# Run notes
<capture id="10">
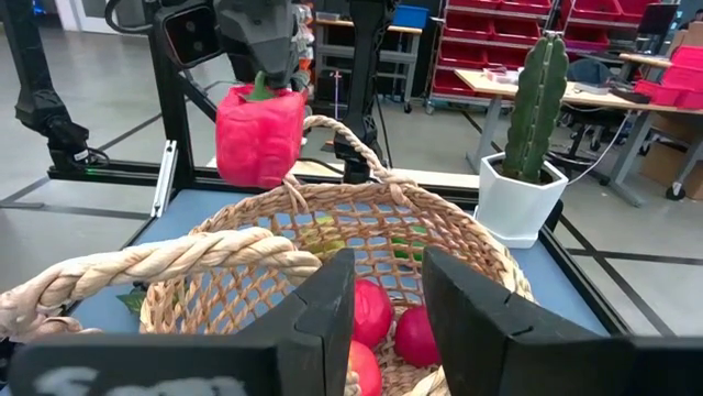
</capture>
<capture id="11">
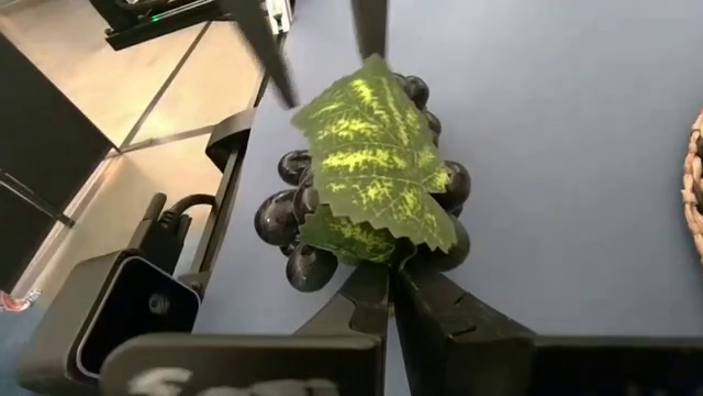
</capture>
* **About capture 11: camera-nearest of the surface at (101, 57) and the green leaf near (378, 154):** The green leaf near (378, 154)
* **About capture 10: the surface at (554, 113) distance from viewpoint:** 1.8 ft
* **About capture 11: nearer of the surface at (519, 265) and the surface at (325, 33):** The surface at (519, 265)
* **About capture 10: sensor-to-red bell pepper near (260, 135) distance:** 0.8 ft
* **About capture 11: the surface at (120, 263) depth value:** 0.4 ft
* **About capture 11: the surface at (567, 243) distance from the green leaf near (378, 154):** 0.3 ft
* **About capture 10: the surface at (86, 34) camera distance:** 17.2 ft
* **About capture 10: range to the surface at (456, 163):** 10.0 ft
